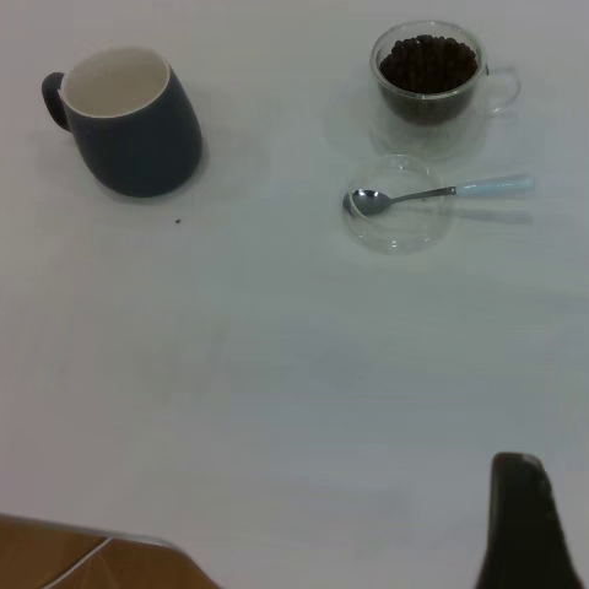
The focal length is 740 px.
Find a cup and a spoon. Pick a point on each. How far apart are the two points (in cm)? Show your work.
Cup: pixel (129, 123), depth: about 53.3 cm
Spoon: pixel (437, 194), depth: about 59.9 cm
Gap across the image: about 22.7 cm
Depth gap = 59.9 - 53.3 = 6.6 cm
Distance = sqrt(gap across the image^2 + depth gap^2) = sqrt(22.7^2 + 6.6^2) = 23.6 cm
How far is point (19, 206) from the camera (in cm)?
61.2
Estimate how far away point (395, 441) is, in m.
0.493
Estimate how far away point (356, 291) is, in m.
0.555
